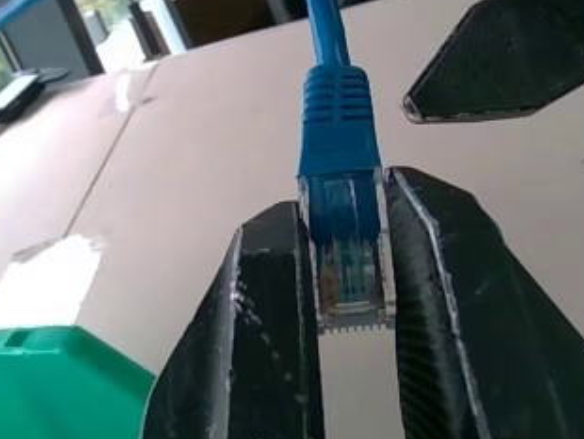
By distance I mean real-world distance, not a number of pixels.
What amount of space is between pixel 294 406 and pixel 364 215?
3.8cm

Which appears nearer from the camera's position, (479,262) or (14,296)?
(479,262)

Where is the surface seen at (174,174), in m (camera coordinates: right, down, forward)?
(-0.072, -0.028, 0.453)

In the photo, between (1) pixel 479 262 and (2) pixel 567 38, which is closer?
(1) pixel 479 262

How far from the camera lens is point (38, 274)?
1.324ft

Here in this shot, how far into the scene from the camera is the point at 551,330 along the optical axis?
0.07 m

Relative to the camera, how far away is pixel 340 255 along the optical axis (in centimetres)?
9.4

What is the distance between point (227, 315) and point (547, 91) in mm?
95

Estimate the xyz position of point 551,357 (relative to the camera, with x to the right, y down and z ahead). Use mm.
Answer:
(22, 12, 65)

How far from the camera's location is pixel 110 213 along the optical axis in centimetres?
43.5

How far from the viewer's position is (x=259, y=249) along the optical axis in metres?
0.08

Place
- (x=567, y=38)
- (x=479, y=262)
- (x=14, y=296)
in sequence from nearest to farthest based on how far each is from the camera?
1. (x=479, y=262)
2. (x=567, y=38)
3. (x=14, y=296)

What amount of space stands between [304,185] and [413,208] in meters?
0.02

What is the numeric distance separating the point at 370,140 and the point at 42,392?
0.14 m

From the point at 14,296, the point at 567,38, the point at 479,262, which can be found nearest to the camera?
the point at 479,262

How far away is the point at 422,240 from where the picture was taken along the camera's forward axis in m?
0.08

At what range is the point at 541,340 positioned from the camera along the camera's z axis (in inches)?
2.59

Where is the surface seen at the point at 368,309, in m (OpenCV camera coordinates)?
(0.009, 0.011, 0.092)

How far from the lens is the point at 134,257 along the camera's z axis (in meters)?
0.39

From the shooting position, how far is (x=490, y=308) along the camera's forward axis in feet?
0.22

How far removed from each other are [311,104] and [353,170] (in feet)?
0.05

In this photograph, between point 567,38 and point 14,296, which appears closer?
point 567,38

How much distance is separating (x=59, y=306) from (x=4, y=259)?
0.08 meters
